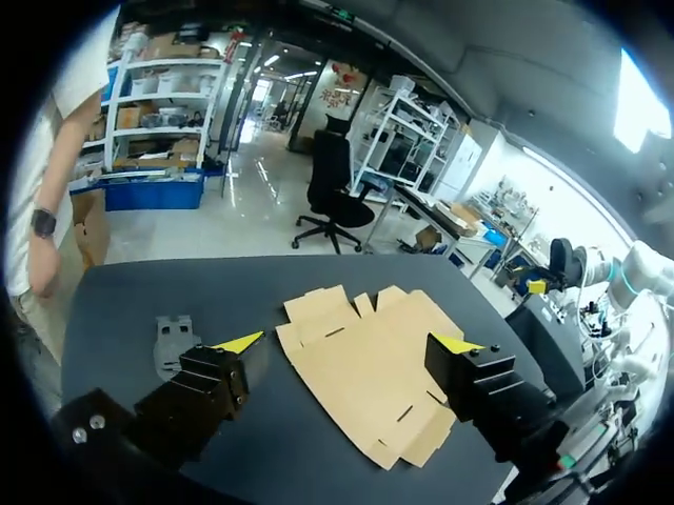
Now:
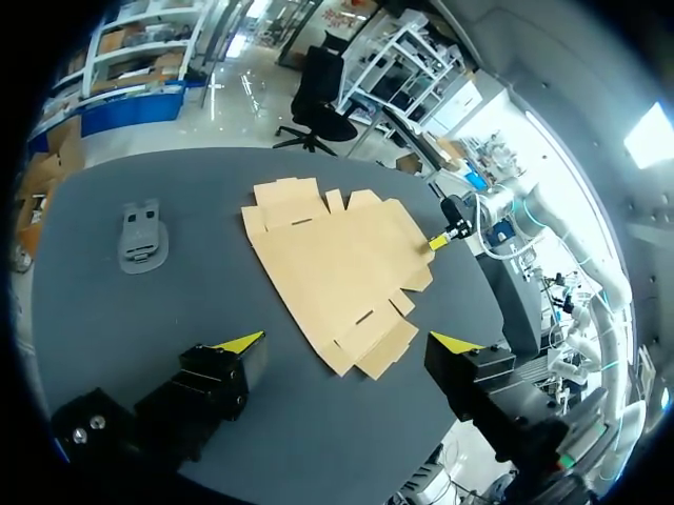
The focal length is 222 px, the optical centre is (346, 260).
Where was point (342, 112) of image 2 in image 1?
[357, 194]
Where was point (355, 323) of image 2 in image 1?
[397, 421]
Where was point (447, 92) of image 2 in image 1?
[449, 152]
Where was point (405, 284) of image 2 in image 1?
hidden
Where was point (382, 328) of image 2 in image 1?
[423, 420]
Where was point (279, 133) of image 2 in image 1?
[300, 222]
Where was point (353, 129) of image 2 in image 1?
[370, 212]
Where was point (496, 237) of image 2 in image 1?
[524, 285]
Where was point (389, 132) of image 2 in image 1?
[403, 206]
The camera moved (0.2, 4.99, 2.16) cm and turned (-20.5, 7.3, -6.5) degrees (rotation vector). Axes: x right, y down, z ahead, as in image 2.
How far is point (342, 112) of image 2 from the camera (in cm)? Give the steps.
Match in image 1: (357, 194)
Lens distortion: too large to triangulate
Estimated depth ~ 252.3 cm
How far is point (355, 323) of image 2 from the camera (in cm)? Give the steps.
Match in image 1: (397, 421)
Lens distortion: too large to triangulate
Estimated depth ~ 33.3 cm
